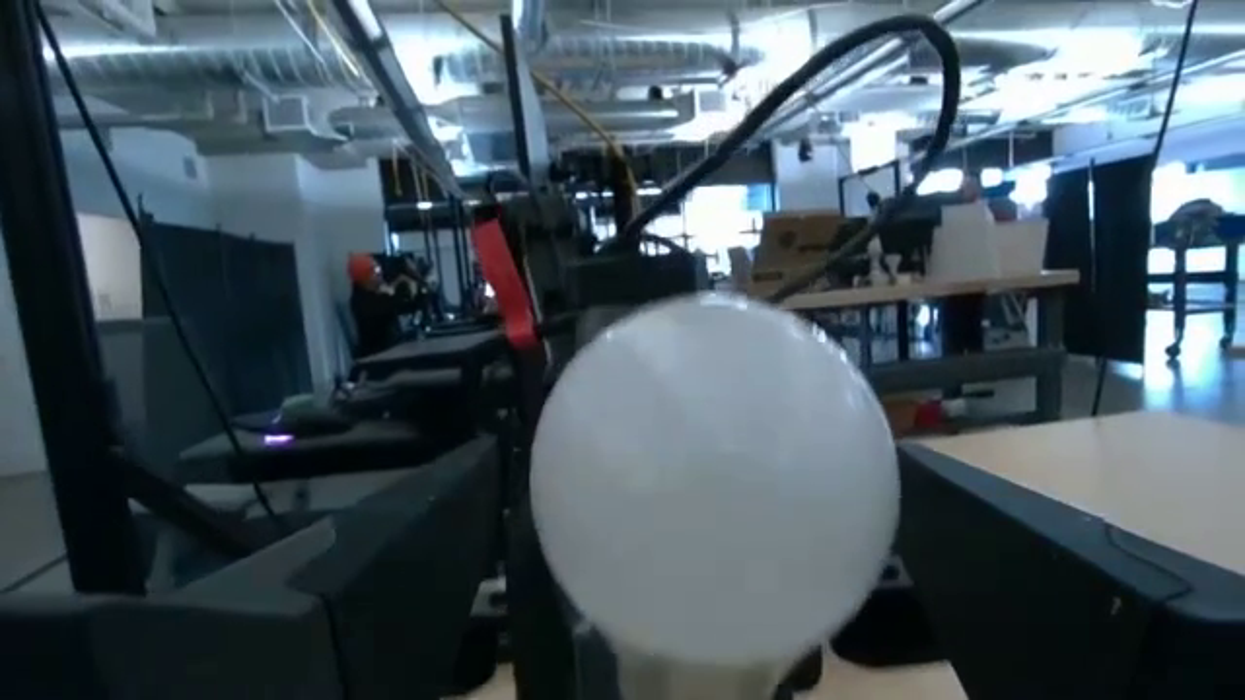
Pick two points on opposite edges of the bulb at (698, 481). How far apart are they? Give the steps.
Actual span ≈ 5.9 cm
Edges: (532, 481), (897, 481)
Apparent span = 897 − 532 = 365 px
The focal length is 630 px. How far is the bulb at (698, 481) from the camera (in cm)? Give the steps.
Depth = focal length × actual span ÷ apparent span = 630 × 5.9 ÷ 365 = 10.2 cm
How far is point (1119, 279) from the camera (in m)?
4.604
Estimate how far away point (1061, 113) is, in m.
5.383
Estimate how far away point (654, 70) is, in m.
4.509
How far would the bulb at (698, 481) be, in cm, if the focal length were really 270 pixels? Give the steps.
Depth = focal length × actual span ÷ apparent span = 270 × 5.9 ÷ 365 = 4.4 cm
